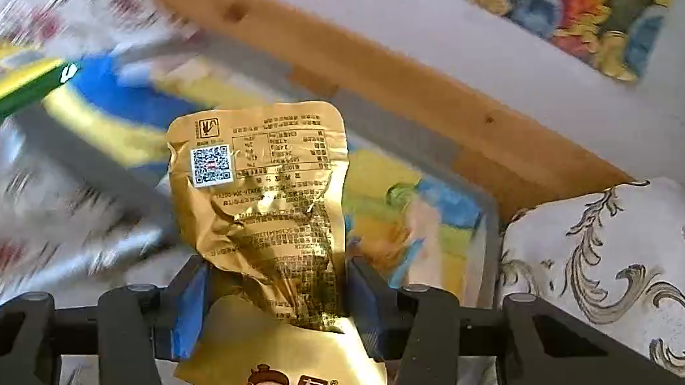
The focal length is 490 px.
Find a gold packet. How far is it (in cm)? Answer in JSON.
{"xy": [257, 179], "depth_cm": 14.2}
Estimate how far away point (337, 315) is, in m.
0.13
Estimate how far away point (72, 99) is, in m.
0.35
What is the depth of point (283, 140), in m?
0.15
